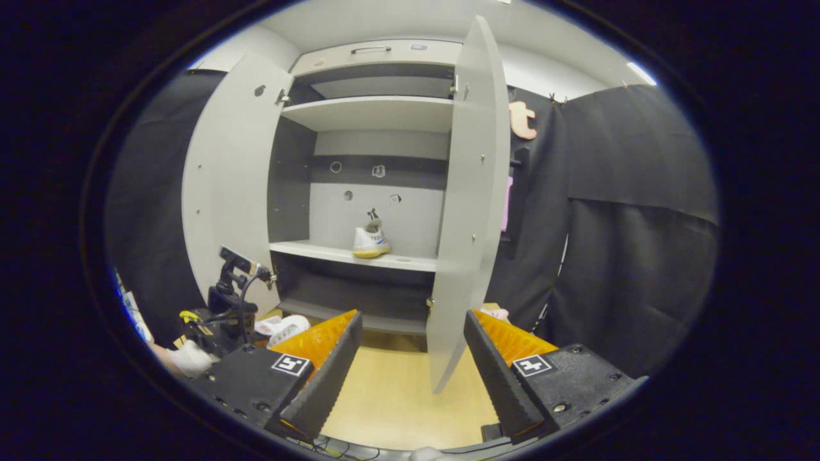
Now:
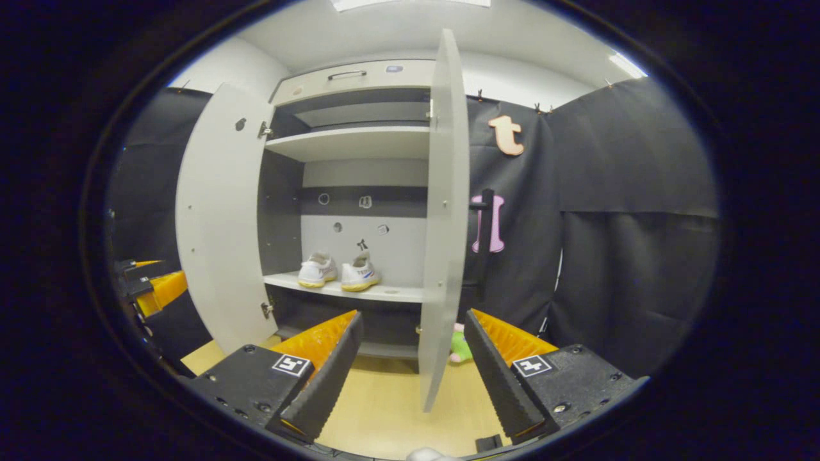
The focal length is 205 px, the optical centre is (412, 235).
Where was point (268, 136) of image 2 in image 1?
[285, 103]
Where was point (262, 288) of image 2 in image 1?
[267, 256]
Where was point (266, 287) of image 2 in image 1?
[272, 254]
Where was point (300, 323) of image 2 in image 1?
[303, 296]
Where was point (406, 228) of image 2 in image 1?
[419, 199]
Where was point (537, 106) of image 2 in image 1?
[551, 96]
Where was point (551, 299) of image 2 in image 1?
[554, 285]
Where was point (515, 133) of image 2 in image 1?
[529, 118]
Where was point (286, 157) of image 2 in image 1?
[300, 125]
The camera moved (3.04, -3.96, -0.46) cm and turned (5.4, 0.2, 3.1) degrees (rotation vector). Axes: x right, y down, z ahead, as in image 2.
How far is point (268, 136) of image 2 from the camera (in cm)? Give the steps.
In image 1: (285, 103)
Lens distortion: too large to triangulate
Depth by eye ≈ 36.7 cm
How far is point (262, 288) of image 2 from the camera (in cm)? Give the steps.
In image 1: (267, 256)
Lens distortion: too large to triangulate
Depth by eye ≈ 41.3 cm
